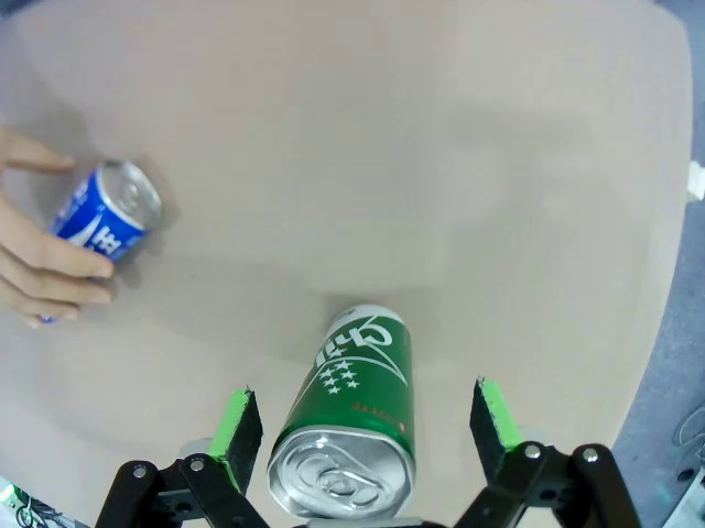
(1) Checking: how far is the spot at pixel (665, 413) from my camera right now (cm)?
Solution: approximately 110.7 cm
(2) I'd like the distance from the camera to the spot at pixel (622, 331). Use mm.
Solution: approximately 226 mm
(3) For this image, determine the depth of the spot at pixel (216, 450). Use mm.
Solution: approximately 100 mm
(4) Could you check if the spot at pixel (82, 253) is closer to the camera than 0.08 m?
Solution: no
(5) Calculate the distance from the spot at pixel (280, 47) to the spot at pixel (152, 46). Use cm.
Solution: approximately 9.4 cm
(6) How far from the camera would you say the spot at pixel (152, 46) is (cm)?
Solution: approximately 21.6 cm
